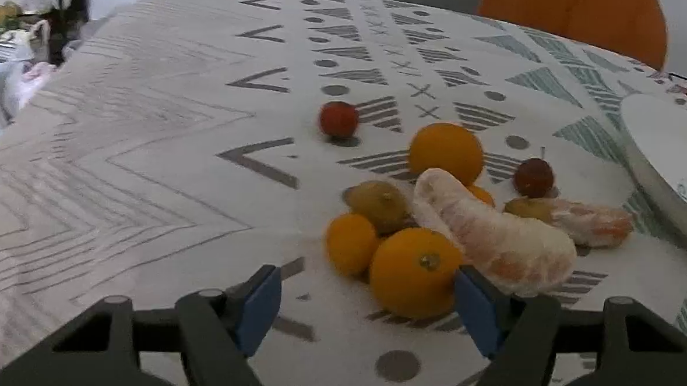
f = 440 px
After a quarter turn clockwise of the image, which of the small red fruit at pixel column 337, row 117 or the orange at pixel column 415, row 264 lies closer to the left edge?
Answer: The orange.
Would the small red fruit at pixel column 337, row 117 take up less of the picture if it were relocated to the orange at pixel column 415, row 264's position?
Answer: No.
